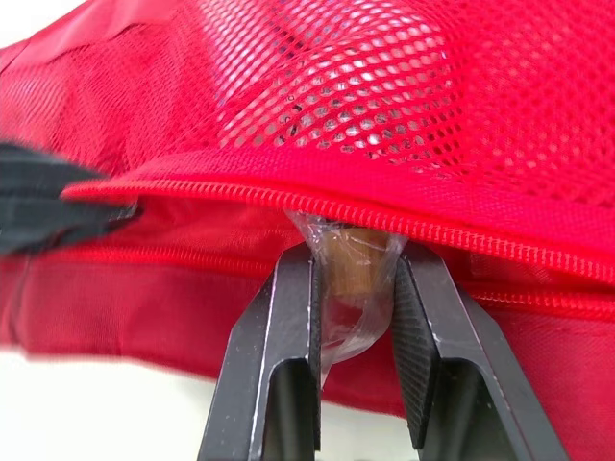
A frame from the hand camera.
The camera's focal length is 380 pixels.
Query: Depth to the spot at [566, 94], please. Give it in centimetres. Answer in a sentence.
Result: Along the camera's viewing axis, the spot at [566, 94] is 8.8 cm out.
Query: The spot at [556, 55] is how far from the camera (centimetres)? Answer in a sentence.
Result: The distance from the camera to the spot at [556, 55] is 9.1 cm.
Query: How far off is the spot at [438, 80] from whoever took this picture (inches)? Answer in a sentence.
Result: The spot at [438, 80] has a depth from the camera of 3.7 in.
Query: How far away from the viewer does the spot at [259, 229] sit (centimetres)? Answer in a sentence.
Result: Along the camera's viewing axis, the spot at [259, 229] is 11.4 cm out.
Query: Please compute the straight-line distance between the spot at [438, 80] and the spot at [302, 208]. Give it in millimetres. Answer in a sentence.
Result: distance from the spot at [438, 80] to the spot at [302, 208] is roughly 52 mm
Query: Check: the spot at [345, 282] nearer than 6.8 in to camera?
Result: Yes
